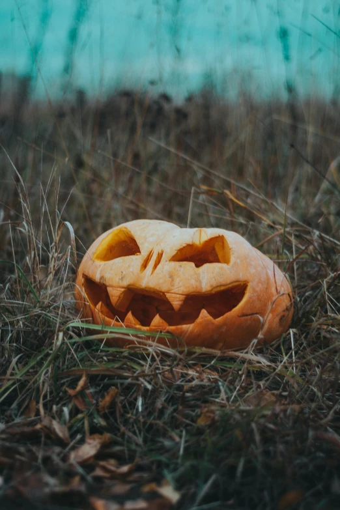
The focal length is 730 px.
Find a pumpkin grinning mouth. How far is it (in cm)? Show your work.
Pixel: (162, 304)
Opposite edges: (89, 303), (238, 304)
Span in pixels = sqrt((238 - 89)**2 + (304 - 303)**2) = 149 px
Physical span ~ 21.1 cm
Depth = focal length * physical span / span in pixels = 730 * 21.1 / 149 = 103.4 cm
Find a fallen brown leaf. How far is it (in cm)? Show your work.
Pixel: (111, 469)
Opposite edges: (91, 473), (134, 467)
Span in pixels = sqrt((134 - 91)**2 + (473 - 467)**2) = 43 px
Physical span ~ 4.9 cm
Depth = focal length * physical span / span in pixels = 730 * 4.9 / 43 = 83.2 cm
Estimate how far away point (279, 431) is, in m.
0.856
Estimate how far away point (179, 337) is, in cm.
99.7
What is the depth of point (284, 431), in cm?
84.9
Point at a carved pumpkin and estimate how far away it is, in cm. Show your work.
Pixel: (183, 286)
Opposite edges: (79, 268), (290, 303)
Span in pixels = sqrt((290 - 79)**2 + (303 - 268)**2) = 214 px
Physical span ~ 29.9 cm
Depth = focal length * physical span / span in pixels = 730 * 29.9 / 214 = 102.0 cm
